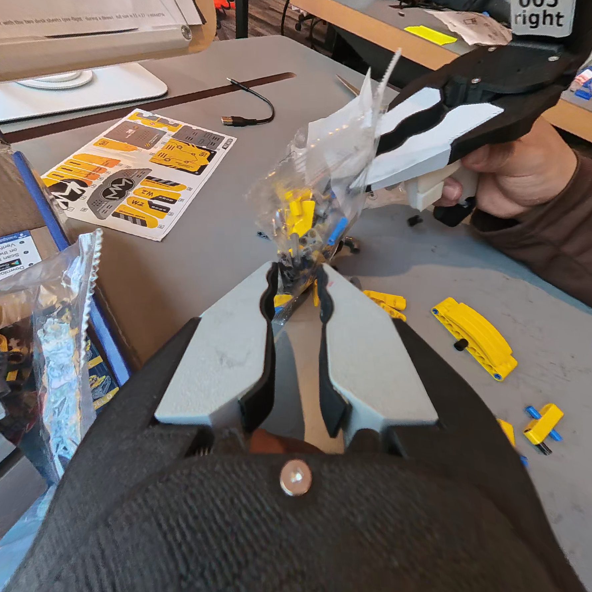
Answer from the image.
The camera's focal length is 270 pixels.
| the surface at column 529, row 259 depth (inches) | 11 |
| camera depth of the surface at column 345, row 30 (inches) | 21 |
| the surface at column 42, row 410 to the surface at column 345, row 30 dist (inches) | 30 |
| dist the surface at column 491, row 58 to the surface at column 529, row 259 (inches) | 8 |
